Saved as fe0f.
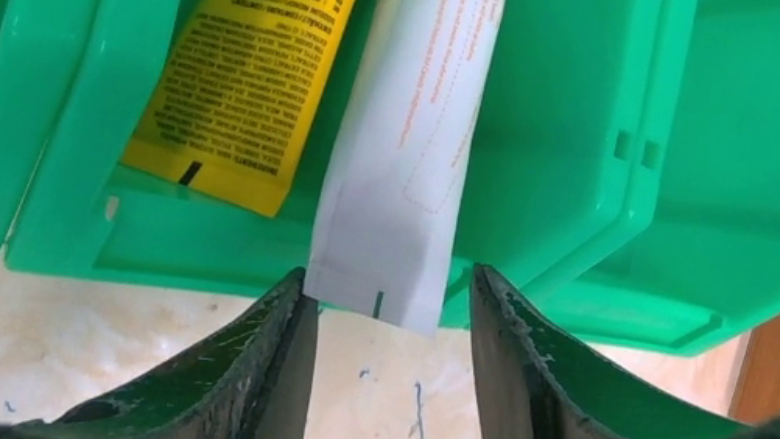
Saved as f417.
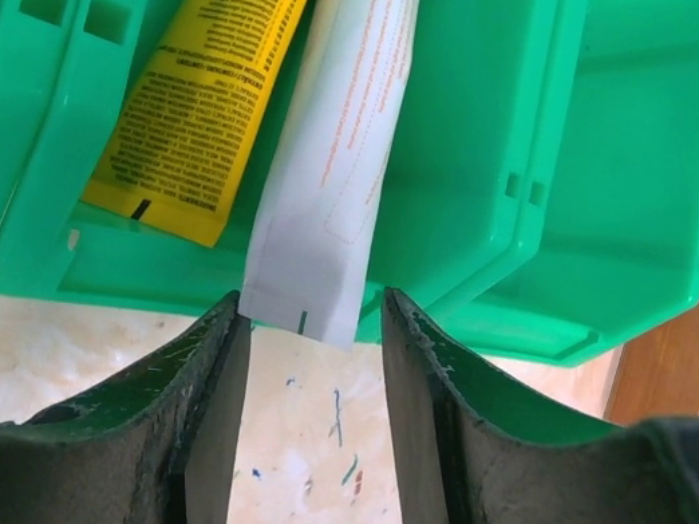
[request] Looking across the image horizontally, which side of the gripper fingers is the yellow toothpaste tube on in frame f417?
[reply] left
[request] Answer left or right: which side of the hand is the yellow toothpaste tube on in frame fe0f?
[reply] left
